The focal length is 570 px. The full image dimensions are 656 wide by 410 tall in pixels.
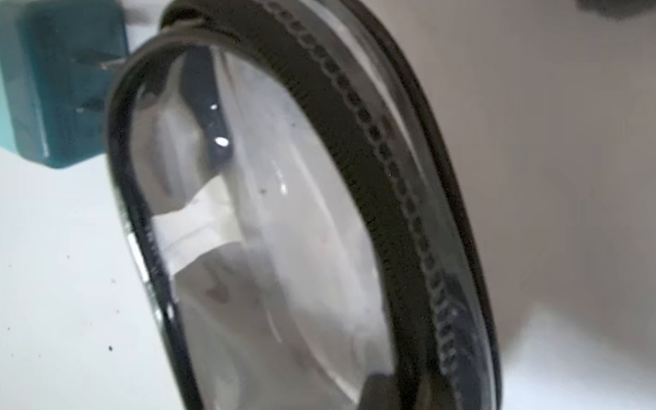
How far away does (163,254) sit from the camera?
0.151 m

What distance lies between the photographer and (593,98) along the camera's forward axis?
3.49 inches

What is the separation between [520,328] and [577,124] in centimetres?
4.3

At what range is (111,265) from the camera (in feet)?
0.687

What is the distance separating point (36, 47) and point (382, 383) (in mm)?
110

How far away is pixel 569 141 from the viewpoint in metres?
0.094

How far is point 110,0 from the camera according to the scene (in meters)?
0.152

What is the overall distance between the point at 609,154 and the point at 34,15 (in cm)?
13.1

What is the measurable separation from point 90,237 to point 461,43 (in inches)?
6.15

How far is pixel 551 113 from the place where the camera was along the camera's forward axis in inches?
3.71

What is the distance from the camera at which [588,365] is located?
111 mm

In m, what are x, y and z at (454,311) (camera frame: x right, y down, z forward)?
(0.022, 0.016, 0.099)

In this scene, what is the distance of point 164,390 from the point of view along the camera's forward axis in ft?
0.712

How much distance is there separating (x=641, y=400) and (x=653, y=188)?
0.130 feet

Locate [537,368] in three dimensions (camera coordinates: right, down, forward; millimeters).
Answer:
(43, 30, 118)

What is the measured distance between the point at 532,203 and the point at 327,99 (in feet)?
0.140

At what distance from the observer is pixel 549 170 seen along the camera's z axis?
0.325 ft

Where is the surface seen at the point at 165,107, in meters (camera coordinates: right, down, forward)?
(-0.035, -0.021, 0.132)
